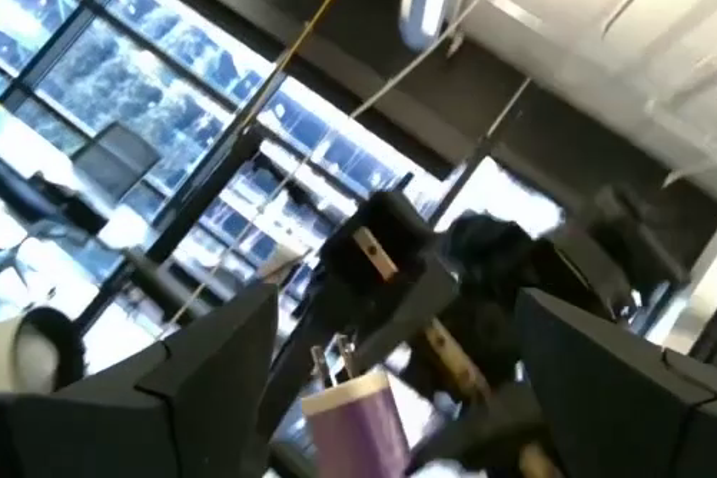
Getting the fingertips onto the lavender charger block at <349, 412> requires moving 11 mm left, 56 mm down and 27 mm forward.
